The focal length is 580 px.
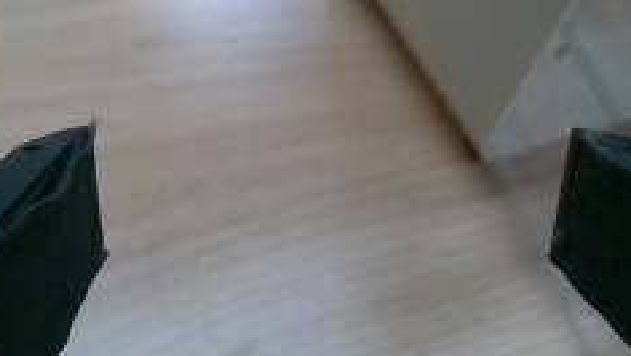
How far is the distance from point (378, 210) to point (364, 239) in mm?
15

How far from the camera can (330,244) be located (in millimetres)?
217

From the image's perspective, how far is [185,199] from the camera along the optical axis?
0.218 metres

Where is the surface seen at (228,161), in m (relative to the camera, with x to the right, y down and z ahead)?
(-0.035, -0.007, 0.231)

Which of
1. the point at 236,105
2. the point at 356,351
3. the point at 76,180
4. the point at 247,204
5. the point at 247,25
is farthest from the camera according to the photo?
the point at 247,25

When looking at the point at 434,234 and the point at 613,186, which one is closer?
the point at 613,186

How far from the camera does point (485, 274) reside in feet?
0.724

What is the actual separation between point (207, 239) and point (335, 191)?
5.4cm

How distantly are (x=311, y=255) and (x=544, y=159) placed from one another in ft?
0.374

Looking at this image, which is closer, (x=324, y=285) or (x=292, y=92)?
(x=324, y=285)

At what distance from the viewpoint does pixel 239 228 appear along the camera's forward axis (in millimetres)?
215

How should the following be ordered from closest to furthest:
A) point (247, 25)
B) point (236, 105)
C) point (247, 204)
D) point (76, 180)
point (76, 180)
point (247, 204)
point (236, 105)
point (247, 25)

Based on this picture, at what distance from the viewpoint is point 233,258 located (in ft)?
0.684

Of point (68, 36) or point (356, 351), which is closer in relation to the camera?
point (356, 351)

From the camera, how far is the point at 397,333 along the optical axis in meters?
0.203

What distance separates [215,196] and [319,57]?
9.1 cm

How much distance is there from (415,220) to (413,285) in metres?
0.027

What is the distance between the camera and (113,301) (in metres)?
0.192

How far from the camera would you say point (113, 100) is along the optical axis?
0.240 meters

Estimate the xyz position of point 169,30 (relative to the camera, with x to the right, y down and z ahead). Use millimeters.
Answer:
(-69, -70, 268)

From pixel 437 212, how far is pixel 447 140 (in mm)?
38

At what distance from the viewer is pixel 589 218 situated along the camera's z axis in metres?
0.095

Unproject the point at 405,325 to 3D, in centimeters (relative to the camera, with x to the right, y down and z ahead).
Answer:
(3.0, 5.0, 20.4)
